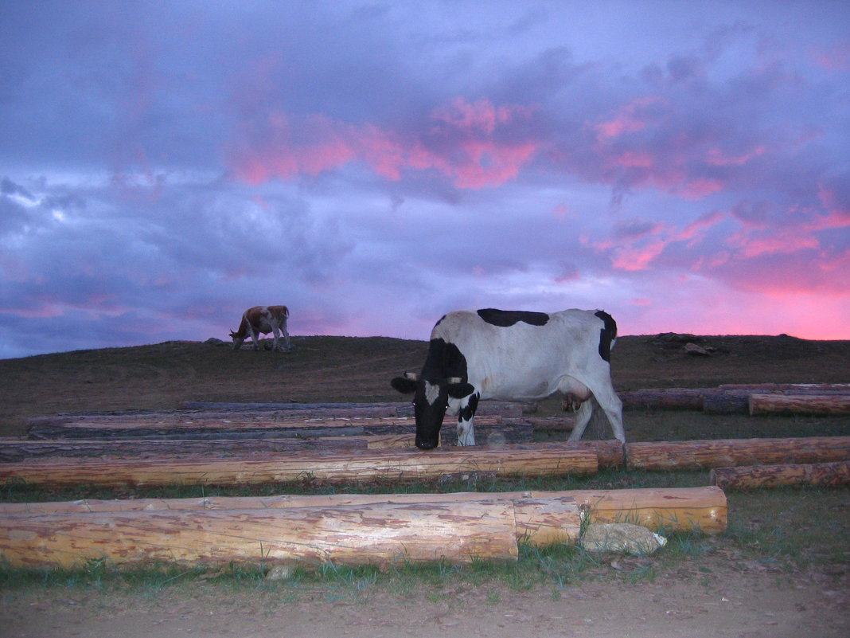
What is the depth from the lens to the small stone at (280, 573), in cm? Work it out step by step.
Edges: (267, 573), (293, 573)
True size parallel to the image plane: about 22.0 cm
Apparent size = 293 - 267 = 26 px
Focal length: about 660 px
Distance from the camera = focal length * true size / apparent size = 660 * 22.0 / 26 = 558.5 cm
